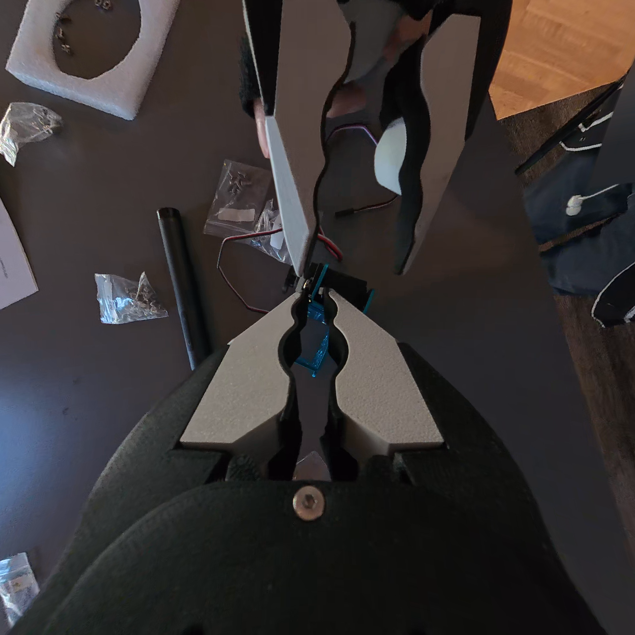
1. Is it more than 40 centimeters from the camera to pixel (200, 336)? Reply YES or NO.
NO
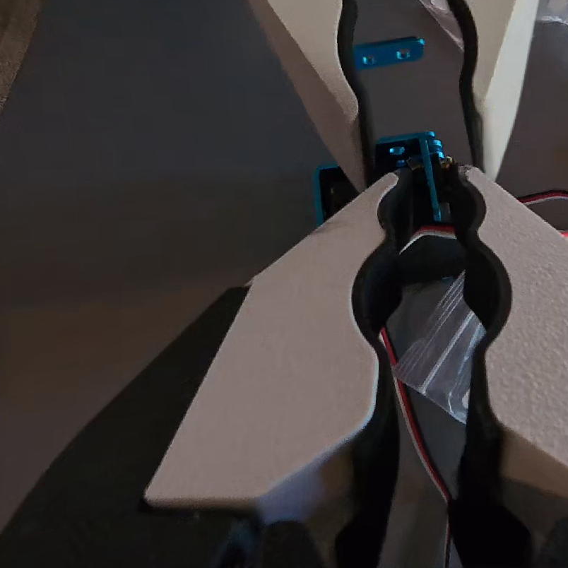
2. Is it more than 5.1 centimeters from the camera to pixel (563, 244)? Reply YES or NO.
YES
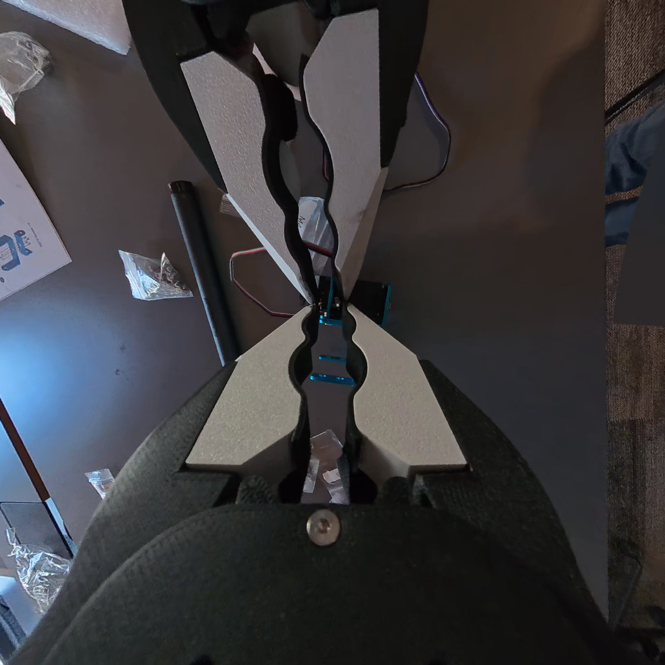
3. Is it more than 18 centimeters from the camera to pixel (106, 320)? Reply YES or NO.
YES
